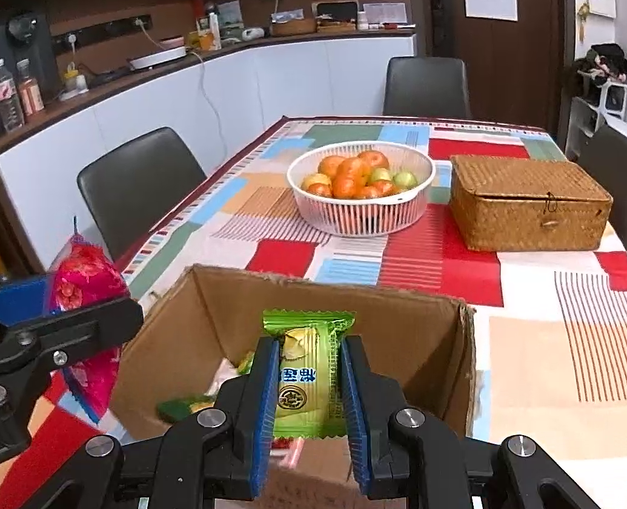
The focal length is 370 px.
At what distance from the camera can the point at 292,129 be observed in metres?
1.092

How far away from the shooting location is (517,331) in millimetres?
386

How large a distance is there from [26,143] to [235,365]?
915 mm

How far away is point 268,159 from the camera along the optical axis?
903mm

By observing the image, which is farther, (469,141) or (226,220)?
(469,141)

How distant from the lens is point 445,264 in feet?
1.649

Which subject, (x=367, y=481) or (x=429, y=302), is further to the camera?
(x=429, y=302)

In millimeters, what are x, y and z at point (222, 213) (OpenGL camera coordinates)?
(-174, 77, -694)

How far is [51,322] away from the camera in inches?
3.82

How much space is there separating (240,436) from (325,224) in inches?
20.44

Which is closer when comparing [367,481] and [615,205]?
[367,481]

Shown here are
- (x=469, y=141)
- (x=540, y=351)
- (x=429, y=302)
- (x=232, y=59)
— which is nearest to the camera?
(x=429, y=302)

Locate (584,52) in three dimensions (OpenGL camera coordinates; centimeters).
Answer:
(157.6, 115.2, -149.5)

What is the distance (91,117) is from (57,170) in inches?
8.33

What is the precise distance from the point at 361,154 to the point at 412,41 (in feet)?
4.386

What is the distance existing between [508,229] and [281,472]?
0.463 metres

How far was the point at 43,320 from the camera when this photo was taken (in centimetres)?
9.7

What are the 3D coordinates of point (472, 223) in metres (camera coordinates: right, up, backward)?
(0.229, 0.044, -0.504)

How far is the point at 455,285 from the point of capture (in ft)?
1.529

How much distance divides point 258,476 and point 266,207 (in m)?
0.643

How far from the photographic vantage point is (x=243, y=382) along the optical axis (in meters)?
0.094

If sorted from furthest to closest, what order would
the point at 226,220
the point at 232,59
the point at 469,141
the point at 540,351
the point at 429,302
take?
the point at 232,59 > the point at 469,141 > the point at 226,220 > the point at 540,351 > the point at 429,302

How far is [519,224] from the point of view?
0.478 m
